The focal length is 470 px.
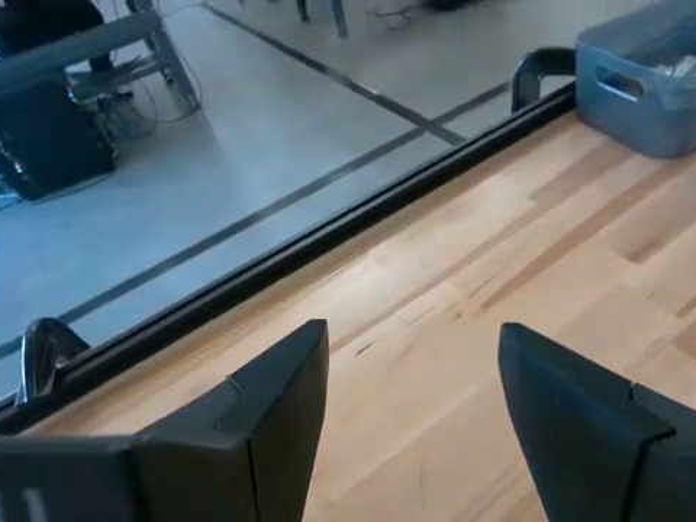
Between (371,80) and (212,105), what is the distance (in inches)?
38.61

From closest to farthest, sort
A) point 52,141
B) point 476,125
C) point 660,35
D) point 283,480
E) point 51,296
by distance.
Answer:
point 283,480
point 660,35
point 51,296
point 476,125
point 52,141

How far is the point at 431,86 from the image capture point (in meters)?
2.514

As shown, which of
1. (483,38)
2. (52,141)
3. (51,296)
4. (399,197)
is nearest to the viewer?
(399,197)

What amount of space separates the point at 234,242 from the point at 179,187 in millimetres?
602

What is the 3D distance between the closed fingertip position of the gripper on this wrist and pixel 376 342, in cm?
23.5

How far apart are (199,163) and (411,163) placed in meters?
1.107

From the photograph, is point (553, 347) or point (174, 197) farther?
point (174, 197)

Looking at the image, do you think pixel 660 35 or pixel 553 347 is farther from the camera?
pixel 660 35

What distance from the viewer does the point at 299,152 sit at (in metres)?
2.295

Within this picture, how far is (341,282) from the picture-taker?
392mm

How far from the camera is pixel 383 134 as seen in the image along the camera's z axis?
2.269 metres

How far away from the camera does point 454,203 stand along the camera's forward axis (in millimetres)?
431

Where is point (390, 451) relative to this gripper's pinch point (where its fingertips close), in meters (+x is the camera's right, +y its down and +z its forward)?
(0.009, 0.094, 0.171)

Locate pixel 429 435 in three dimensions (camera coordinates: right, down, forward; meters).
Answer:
(0.050, 0.106, 0.282)

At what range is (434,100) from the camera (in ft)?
7.874

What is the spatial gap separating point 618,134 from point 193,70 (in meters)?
3.459

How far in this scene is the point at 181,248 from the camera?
1.959 metres

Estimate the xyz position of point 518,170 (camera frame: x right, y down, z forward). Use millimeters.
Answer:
(165, -88, 446)

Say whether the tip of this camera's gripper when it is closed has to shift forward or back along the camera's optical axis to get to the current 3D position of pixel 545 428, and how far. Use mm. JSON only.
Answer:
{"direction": "back", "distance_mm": 28}

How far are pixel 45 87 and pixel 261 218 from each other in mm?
1317

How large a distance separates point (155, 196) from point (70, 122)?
2.044 feet

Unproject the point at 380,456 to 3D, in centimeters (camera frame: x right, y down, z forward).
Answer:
(2.0, 11.7, 28.0)

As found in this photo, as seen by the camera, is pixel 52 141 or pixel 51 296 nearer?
pixel 51 296

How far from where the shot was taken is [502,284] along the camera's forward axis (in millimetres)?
351

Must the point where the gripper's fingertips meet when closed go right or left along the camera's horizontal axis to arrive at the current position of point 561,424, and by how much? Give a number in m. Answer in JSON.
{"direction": "right", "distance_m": 0.018}

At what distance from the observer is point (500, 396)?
0.946ft
